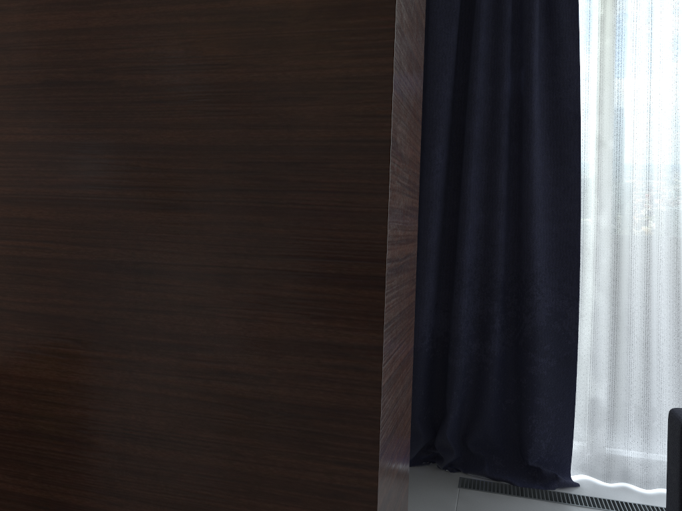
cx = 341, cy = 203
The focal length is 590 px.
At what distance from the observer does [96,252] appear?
4.48 feet

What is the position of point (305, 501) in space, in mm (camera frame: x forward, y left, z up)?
(1211, 73, -615)

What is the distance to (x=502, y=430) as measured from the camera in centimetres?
271

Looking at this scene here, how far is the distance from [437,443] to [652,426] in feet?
3.06

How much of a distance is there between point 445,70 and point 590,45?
662 mm

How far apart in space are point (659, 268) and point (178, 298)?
2.21 metres

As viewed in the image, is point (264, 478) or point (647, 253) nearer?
point (264, 478)

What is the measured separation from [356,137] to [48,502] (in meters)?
1.11

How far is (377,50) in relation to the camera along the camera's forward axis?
1.21 meters

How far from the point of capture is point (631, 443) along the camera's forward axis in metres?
2.61

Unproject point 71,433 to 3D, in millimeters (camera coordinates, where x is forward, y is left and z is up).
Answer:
(1363, 624, -535)

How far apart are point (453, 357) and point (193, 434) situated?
1.65 m

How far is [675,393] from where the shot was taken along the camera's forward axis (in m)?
2.54

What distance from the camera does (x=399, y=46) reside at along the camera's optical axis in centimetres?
126

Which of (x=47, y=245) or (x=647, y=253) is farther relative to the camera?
(x=647, y=253)

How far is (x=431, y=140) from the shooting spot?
2.76 m

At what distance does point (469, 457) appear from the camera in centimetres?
273

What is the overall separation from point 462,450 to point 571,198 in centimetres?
127

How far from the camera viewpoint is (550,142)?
2692mm

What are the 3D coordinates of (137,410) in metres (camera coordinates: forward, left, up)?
(1.32, 0.46, -0.47)

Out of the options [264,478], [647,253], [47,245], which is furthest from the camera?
[647,253]

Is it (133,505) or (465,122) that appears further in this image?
(465,122)

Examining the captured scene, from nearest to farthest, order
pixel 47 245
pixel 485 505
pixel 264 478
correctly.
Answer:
pixel 264 478
pixel 47 245
pixel 485 505
